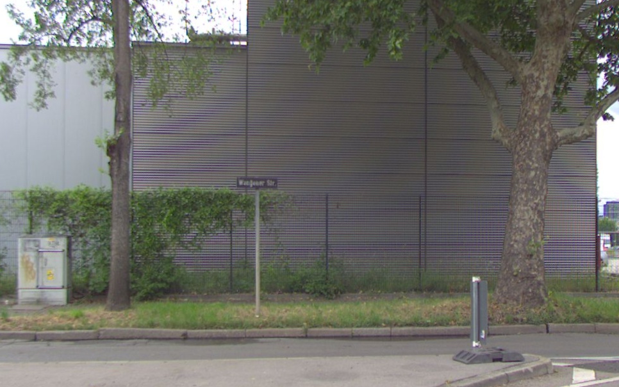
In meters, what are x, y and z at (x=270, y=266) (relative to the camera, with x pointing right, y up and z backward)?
(-1.18, -2.15, -19.33)

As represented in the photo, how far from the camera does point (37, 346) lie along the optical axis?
9.88 metres

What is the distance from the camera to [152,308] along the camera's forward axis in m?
12.6

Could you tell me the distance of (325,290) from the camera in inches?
638

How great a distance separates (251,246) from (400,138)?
5630mm

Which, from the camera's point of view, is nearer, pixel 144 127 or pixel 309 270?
pixel 309 270

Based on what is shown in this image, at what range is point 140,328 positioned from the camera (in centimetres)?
1156

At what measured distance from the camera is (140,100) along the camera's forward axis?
19.3 metres

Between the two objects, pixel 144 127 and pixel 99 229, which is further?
pixel 144 127

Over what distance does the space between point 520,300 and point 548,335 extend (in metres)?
1.37

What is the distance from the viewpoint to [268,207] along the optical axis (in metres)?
16.5

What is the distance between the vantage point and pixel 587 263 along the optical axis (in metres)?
20.0

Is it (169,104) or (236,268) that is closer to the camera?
(236,268)

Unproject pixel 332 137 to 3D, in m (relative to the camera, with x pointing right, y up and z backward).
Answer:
(0.71, 1.66, -19.70)

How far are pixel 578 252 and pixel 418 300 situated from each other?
9.13 metres

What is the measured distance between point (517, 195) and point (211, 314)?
6.64 m

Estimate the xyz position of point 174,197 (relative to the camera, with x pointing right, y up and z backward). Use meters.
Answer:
(-3.42, -0.10, -16.29)

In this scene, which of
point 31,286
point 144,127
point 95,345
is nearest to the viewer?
point 95,345

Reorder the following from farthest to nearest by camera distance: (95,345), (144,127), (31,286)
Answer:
(144,127) > (31,286) > (95,345)

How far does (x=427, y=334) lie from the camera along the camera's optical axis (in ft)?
38.8

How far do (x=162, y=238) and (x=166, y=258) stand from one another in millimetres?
509

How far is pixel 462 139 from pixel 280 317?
10299 millimetres

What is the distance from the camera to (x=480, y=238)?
65.0ft
